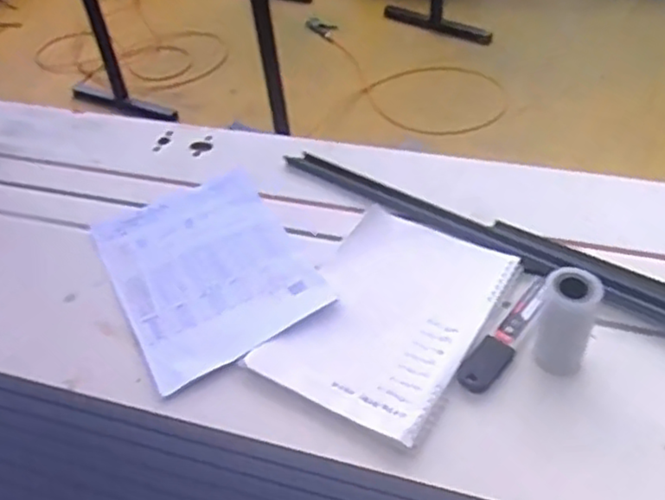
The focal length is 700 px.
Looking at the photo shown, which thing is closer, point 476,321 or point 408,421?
point 408,421

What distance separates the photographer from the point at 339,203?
34.18 inches

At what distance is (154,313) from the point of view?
0.773 m

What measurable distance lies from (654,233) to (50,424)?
680 mm

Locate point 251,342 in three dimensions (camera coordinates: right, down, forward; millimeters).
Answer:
(-85, 97, 724)

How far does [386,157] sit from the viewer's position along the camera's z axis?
0.947 metres

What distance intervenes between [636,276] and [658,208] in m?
0.093

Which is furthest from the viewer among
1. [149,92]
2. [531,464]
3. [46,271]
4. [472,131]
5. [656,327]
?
[149,92]

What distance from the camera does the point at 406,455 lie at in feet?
2.091

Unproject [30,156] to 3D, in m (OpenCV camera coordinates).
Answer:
(-0.424, -0.132, 0.973)

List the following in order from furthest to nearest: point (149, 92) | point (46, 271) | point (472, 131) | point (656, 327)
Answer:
point (149, 92)
point (472, 131)
point (46, 271)
point (656, 327)

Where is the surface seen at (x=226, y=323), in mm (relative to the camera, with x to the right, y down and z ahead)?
(-115, 79, 750)

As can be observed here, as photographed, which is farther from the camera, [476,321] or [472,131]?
[472,131]

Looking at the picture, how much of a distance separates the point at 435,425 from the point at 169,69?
2466 mm

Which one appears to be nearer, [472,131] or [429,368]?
[429,368]

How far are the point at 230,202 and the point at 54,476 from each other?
39.8 cm

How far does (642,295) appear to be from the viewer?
0.737 metres

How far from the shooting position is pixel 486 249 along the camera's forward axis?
0.794 m

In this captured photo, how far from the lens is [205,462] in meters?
0.632

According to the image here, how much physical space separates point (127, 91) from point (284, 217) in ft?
6.896

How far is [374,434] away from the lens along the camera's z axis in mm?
645

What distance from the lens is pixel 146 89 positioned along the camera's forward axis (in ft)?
9.149

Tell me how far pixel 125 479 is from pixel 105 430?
0.056m
